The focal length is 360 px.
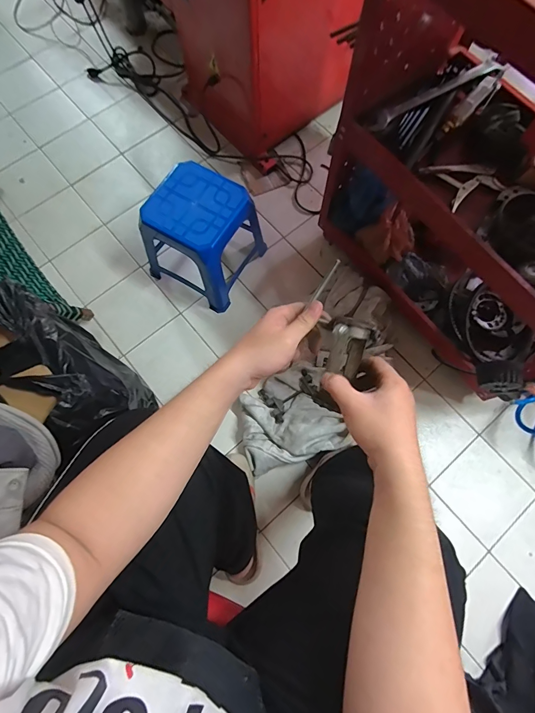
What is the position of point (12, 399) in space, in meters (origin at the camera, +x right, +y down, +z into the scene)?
(-0.503, 0.084, 0.714)

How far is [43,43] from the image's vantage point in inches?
58.36

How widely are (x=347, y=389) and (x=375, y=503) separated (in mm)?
118

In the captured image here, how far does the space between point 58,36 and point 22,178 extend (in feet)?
2.376

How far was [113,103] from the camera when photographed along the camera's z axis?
4.477 ft

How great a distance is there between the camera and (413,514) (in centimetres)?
33.4

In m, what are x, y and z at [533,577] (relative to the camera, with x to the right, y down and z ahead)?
(0.652, 0.541, 0.885)

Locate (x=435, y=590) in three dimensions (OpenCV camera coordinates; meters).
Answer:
(0.146, 0.203, 0.314)

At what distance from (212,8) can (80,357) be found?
0.998 metres

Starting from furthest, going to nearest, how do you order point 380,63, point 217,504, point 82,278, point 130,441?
point 82,278, point 380,63, point 217,504, point 130,441

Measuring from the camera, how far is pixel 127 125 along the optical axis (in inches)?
52.61

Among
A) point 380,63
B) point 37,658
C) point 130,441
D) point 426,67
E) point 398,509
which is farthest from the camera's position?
point 426,67

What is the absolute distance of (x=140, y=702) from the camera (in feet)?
0.870

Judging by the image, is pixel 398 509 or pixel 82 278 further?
pixel 82 278

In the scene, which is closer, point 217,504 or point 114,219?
point 217,504

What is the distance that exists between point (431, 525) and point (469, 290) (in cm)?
83.6

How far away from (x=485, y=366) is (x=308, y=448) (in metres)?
0.428

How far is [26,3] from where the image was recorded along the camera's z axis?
154.3 cm

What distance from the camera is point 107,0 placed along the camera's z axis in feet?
5.038

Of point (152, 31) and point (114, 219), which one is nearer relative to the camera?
point (114, 219)

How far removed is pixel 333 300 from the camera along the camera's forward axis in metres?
1.015

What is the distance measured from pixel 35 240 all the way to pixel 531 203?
1351 mm

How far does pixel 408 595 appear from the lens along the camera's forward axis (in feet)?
1.031
